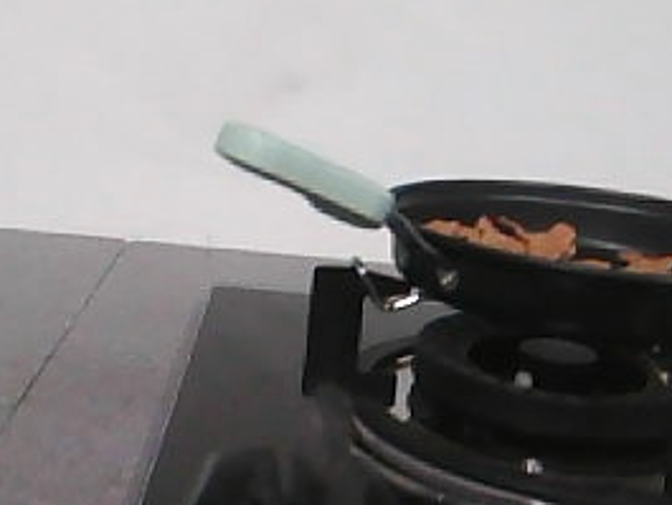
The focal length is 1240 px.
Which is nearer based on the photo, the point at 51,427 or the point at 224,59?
the point at 51,427

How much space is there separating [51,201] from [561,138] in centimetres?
30.7

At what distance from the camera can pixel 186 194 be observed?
74.6 centimetres

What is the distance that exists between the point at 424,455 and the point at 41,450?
137 mm

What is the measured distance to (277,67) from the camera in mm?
726

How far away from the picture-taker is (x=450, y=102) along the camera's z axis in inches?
28.87

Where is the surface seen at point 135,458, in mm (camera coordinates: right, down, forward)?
(-72, 74, 443)

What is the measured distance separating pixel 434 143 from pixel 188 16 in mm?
162

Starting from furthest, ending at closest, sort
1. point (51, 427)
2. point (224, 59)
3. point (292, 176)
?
point (224, 59), point (51, 427), point (292, 176)

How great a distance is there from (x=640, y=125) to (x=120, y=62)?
12.10 inches

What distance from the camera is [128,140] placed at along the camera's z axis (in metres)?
0.736

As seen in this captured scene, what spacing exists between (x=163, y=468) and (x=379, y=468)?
2.97 inches

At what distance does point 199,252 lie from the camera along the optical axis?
0.739 metres

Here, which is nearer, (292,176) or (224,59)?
(292,176)

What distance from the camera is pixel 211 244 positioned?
2.474 feet

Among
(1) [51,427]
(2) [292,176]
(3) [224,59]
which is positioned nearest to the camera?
(2) [292,176]

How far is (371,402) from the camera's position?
459 millimetres

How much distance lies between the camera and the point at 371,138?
73.9cm

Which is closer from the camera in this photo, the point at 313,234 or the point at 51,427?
the point at 51,427

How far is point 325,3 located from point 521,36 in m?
0.115

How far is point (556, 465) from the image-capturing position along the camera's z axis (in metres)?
0.425

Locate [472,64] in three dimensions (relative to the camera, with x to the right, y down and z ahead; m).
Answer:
(0.080, -0.109, 0.727)

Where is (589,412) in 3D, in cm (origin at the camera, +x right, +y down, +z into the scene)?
(8.7, 5.5, 42.9)
